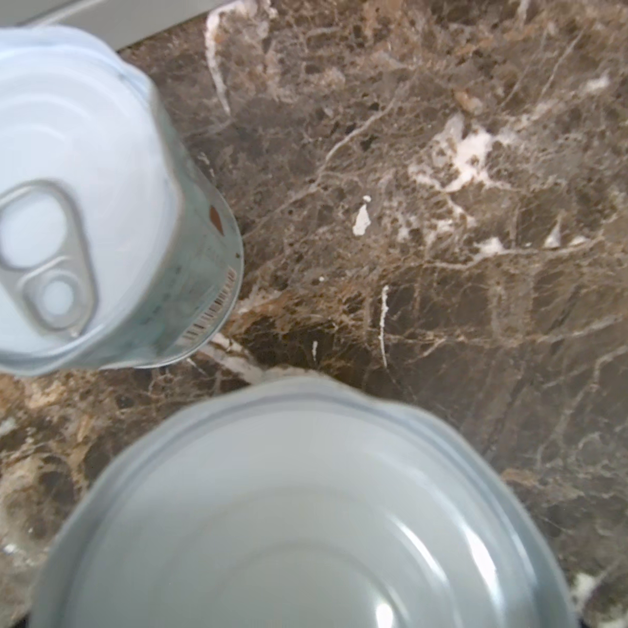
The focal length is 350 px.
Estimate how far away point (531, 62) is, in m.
0.14
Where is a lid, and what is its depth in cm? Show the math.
Position in the image: (18, 201)
Endpoints: (5, 29), (23, 354)
Size in pixels = sqrt((23 - 5)**2 + (354 - 29)**2) = 325 px
True size ~ 6.9 cm
Depth = focal length * true size / size in pixels = 350 * 6.9 / 325 = 7.4 cm
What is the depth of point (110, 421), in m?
0.13
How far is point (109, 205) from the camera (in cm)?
7.6
